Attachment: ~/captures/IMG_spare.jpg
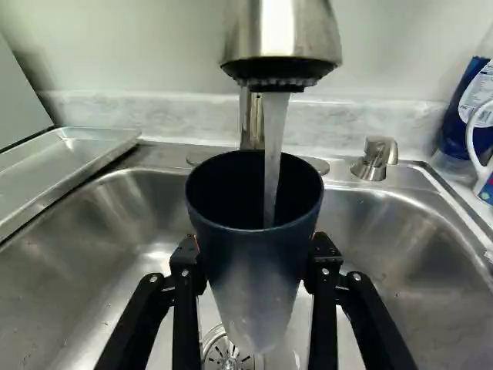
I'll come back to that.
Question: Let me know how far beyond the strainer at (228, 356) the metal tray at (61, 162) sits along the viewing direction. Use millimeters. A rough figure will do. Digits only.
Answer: 52

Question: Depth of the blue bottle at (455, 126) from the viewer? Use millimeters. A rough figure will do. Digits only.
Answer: 281

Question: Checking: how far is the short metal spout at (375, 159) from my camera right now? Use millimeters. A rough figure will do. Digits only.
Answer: 283

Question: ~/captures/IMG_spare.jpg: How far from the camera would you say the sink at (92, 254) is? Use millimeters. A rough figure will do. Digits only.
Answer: 310

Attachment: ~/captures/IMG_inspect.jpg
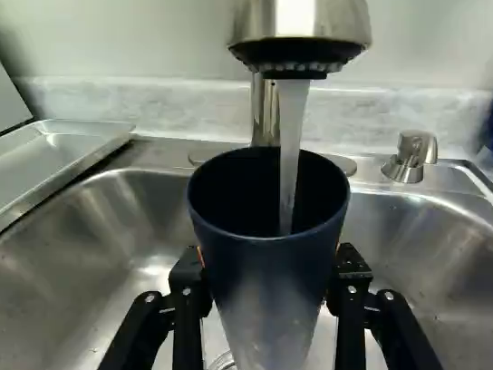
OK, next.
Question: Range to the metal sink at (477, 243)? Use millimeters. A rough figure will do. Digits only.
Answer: 216

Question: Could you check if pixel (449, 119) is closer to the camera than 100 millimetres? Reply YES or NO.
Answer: NO

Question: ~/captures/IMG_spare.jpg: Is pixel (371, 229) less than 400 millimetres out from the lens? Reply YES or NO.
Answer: YES

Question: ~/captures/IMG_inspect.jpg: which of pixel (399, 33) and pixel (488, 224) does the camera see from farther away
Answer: pixel (399, 33)

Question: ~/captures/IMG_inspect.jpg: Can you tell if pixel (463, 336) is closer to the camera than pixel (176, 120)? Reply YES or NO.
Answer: YES

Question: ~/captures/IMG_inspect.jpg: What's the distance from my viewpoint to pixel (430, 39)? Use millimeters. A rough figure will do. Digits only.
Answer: 284

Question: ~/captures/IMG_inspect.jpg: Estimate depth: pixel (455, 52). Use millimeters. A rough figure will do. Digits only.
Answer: 283

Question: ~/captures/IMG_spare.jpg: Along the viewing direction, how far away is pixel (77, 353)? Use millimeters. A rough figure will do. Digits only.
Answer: 273

